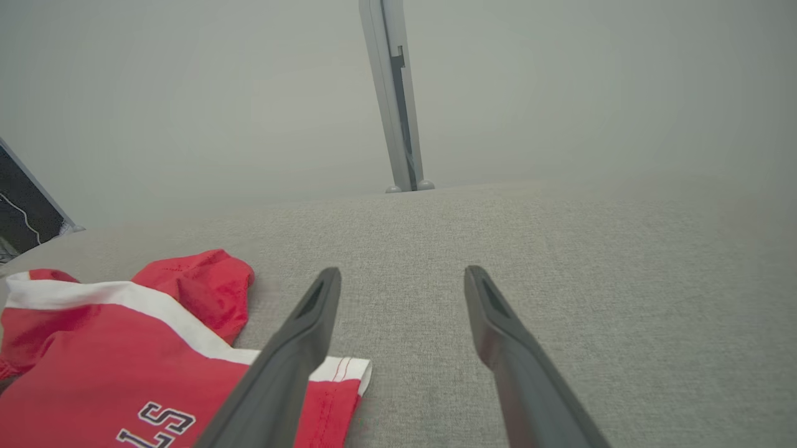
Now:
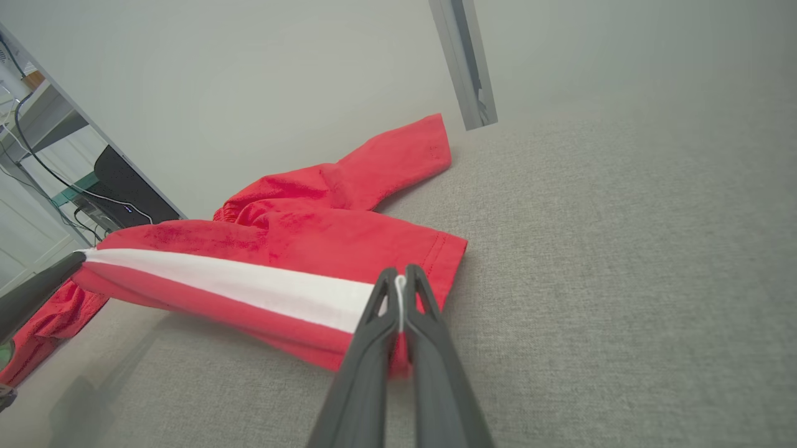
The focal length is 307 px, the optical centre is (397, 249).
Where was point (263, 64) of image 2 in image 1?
[190, 77]
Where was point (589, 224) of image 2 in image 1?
[468, 326]
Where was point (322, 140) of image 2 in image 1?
[247, 164]
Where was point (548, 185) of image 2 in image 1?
[443, 277]
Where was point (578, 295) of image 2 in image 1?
[447, 403]
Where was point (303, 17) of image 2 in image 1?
[242, 42]
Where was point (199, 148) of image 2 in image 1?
[99, 147]
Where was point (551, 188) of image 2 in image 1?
[444, 281]
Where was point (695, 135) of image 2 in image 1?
[563, 249]
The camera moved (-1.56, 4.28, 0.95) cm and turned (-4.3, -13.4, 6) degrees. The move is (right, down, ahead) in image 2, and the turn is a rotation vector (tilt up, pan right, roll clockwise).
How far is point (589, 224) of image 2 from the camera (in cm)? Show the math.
Same point in image 1: (468, 326)
Lens distortion: small
With the camera's turn undone = (468, 326) rotated by (4.3, 13.4, -6) degrees = (555, 295)
Disparity in y = 295 − 224 = 71 px
Pixels from centre = 295 − 249 = 46 px
Depth = (focal length × move down − pixels from centre × move ahead) ÷ disparity = (307 × 4.28 − 46 × 0.95) ÷ 71 = (1313.96 − 43.7) ÷ 71 = 1270.26 ÷ 71 = 17.9 cm
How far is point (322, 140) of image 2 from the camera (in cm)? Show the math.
Same point in image 1: (247, 164)
Lens distortion: small
With the camera's turn undone = (247, 164) rotated by (4.3, 13.4, -6) degrees = (317, 159)
Disparity in y = 159 − 140 = 19 px
Pixels from centre = 159 − 249 = -90 px
Depth = (focal length × move down − pixels from centre × move ahead) ÷ disparity = (307 × 4.28 − (-90) × 0.95) ÷ 19 = (1313.96 − (-85.5)) ÷ 19 = 1399.46 ÷ 19 = 73.7 cm
